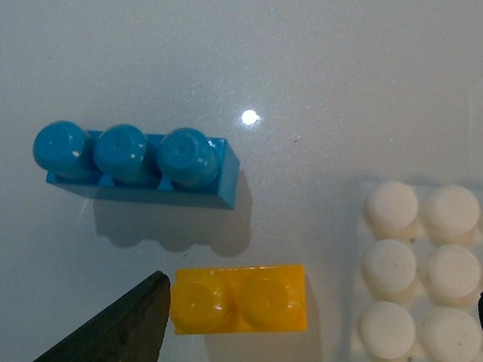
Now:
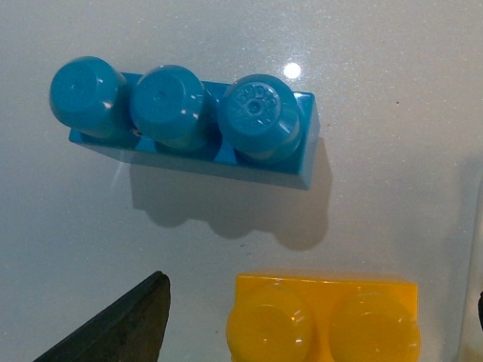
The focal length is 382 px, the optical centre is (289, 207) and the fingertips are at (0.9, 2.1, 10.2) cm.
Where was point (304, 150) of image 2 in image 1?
[221, 178]
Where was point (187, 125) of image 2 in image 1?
[135, 164]
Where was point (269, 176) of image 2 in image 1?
[199, 198]
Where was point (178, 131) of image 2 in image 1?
[129, 170]
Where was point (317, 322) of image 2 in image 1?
[234, 297]
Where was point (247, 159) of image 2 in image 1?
[181, 187]
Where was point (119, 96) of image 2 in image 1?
[85, 147]
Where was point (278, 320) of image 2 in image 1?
[202, 292]
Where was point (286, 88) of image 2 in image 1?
[203, 135]
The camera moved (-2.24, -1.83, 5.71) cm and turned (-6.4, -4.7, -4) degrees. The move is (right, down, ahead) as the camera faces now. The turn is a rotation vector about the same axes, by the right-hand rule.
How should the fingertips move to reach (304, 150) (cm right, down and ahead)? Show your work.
In image 1: (221, 178)
Lens distortion: small
Without the rotation = (221, 178) rotated by (6.4, 4.7, 4) degrees = (256, 131)
Shift in x = 256 - 304 = -48 px
Pixels from centre = 256 - 289 = -33 px
Depth = (focal length * move right - pixels from centre * move ahead) / shift = (382 * (-2.24) - (-33) * 5.71) / (-48) = (-855.68 - (-188.43)) / (-48) = -667.25 / (-48) = 13.9 cm
Right of the camera = (x - centre x) * depth / focal length = (304 - 289) * 13.9 / 382 = 0.5 cm
Down from the camera = (y - centre y) * depth / focal length = (150 - 207) * 13.9 / 382 = -2.1 cm
From the fingertips = (right, down, depth) - fingertips = (0.5, -2.1, 13.9) - (0.9, 2.1, 10.2) = (-0.4, -4.2, 3.7) cm
Between the fingers? no
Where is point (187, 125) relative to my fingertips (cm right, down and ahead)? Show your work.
In image 1: (135, 164)
Lens distortion: small
Without the rotation = (135, 164) rotated by (6.4, 4.7, 4) degrees = (172, 112)
Shift in x = 172 - 187 = -15 px
Pixels from centre = 172 - 289 = -117 px
Depth = (focal length * move right - pixels from centre * move ahead) / shift = (382 * (-2.24) - (-117) * 5.71) / (-15) = (-855.68 - (-668.07)) / (-15) = -187.61 / (-15) = 12.5 cm
Right of the camera = (x - centre x) * depth / focal length = (187 - 289) * 12.5 / 382 = -3.3 cm
Down from the camera = (y - centre y) * depth / focal length = (125 - 207) * 12.5 / 382 = -2.7 cm
From the fingertips = (right, down, depth) - fingertips = (-3.3, -2.7, 12.5) - (0.9, 2.1, 10.2) = (-4.2, -4.8, 2.3) cm
Between the fingers? no
